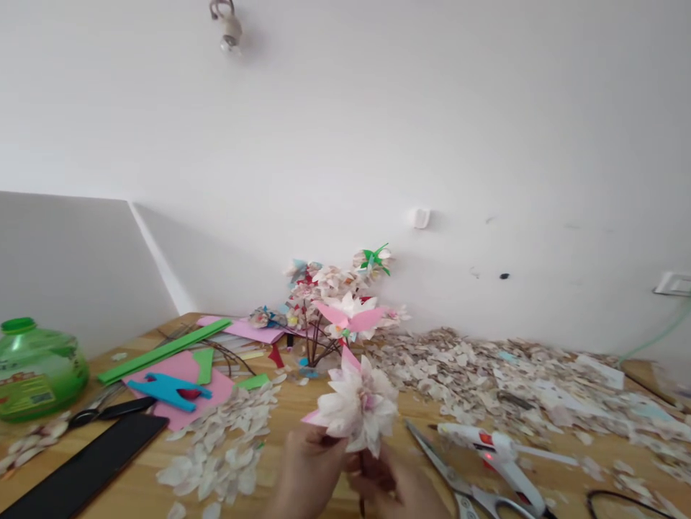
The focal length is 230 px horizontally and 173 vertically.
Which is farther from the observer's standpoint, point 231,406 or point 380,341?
point 380,341

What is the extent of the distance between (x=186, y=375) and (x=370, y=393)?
42.5cm

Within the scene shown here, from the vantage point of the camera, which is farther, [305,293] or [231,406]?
[305,293]

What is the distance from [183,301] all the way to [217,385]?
41.7cm

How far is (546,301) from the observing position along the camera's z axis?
0.591 meters

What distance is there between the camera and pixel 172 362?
494 millimetres

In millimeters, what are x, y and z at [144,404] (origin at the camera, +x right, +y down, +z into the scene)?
(-339, 324, 400)

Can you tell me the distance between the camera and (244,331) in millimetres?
610

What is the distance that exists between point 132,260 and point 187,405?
564 millimetres

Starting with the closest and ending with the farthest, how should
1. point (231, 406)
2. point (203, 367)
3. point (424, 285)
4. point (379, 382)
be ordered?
point (379, 382) → point (231, 406) → point (203, 367) → point (424, 285)

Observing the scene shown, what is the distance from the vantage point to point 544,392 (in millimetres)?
446

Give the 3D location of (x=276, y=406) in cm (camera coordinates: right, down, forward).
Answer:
(-12.0, 34.3, 40.7)

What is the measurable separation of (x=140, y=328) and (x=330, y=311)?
80.4 cm

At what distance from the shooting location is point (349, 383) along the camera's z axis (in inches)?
8.50

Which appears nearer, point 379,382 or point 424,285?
point 379,382

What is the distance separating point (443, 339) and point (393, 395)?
422 millimetres

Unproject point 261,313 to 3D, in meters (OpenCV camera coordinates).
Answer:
(-0.220, 0.186, 0.609)

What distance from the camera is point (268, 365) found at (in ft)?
1.659

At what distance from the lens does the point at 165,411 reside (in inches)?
15.11

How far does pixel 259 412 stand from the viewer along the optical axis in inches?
15.39

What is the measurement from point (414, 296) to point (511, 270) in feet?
0.846

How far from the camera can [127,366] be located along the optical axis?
1.595 ft

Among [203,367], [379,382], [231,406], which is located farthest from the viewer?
[203,367]
